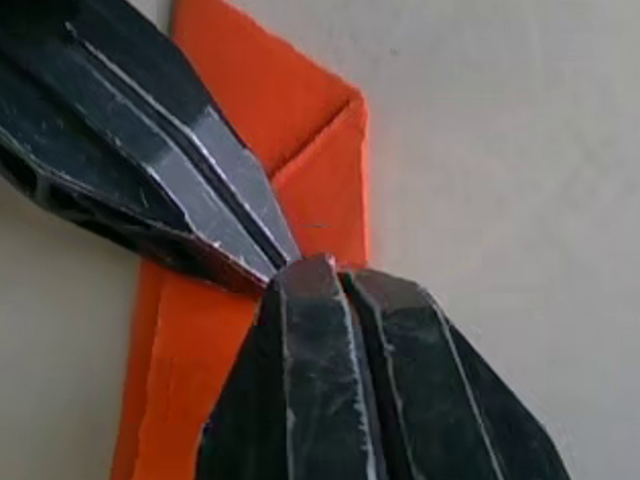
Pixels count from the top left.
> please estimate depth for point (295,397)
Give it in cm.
about 6.7 centimeters
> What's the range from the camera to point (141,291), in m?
about 0.141 meters
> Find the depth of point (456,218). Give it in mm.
about 140 millimeters
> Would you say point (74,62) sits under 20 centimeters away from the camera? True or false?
true
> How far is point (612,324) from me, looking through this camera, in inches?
about 5.1 inches
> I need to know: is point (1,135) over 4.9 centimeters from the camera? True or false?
true
